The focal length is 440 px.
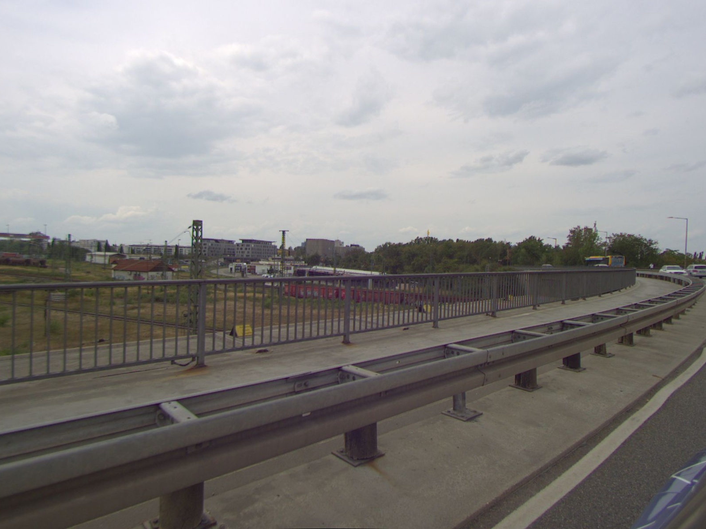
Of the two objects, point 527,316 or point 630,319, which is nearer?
point 630,319

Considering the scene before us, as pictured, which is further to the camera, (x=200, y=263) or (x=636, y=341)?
(x=200, y=263)

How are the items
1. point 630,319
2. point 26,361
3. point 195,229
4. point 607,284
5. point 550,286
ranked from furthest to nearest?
point 26,361, point 195,229, point 607,284, point 550,286, point 630,319

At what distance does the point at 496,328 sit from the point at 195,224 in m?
18.5

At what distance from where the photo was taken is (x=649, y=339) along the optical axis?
26.6 feet

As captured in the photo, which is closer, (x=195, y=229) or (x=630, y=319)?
(x=630, y=319)

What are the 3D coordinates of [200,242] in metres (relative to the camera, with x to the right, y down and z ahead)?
(-8.12, -1.15, 23.05)

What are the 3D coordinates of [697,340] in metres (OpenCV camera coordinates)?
(6.39, 1.35, 8.44)

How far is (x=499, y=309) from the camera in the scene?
33.5ft

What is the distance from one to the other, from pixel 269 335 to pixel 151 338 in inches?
514

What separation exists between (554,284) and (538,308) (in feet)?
4.99

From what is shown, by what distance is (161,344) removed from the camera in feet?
142

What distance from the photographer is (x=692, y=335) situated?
8.92 metres

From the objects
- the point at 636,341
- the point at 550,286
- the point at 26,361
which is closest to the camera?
the point at 636,341

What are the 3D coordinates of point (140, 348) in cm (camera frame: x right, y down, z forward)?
(-2043, 779, 4120)

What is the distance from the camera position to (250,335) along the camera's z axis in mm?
51222

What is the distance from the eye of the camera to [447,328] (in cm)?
808

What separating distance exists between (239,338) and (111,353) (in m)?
12.9

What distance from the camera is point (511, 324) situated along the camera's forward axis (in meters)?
8.93

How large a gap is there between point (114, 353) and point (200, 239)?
2247cm

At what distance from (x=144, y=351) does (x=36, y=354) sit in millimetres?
8622

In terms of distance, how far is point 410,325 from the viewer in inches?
328

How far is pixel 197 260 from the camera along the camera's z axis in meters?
22.9
